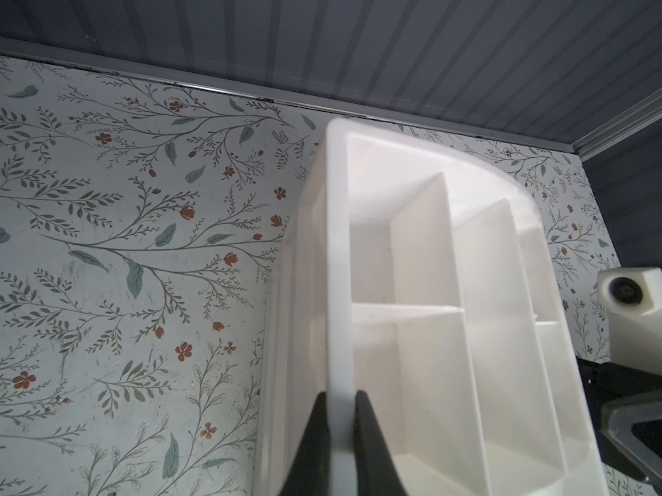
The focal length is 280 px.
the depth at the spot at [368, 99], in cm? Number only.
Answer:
50.8
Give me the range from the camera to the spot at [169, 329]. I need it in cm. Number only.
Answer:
30.7
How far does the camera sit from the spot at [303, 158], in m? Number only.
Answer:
0.420
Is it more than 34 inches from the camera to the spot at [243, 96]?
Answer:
no
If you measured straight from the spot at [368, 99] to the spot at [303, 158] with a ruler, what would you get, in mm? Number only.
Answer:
191
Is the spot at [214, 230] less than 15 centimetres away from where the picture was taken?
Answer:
no
